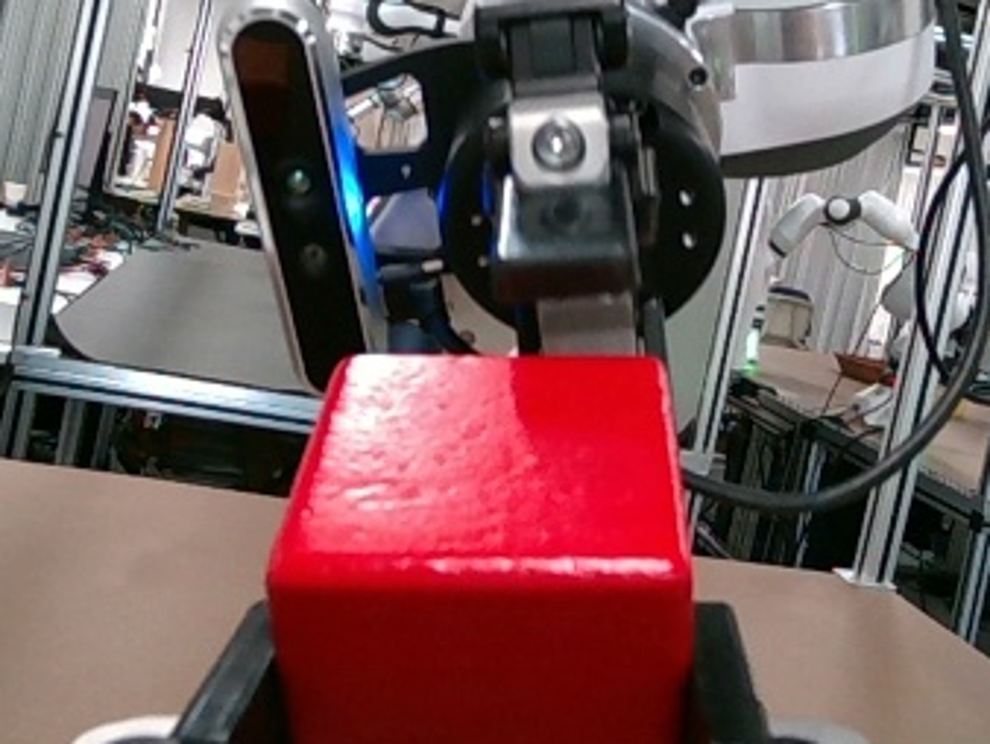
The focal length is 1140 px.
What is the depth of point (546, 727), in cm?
13.4
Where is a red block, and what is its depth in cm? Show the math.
Position in the image: (481, 578)
Edges: (270, 604), (689, 604)
Size in the image = 689 − 270 = 419 px
Physical size ≈ 4.8 cm
Distance = focal length × physical size ÷ size in the image = 1140 × 4.8 ÷ 419 = 13.1 cm
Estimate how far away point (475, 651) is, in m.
0.130
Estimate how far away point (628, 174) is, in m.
0.221
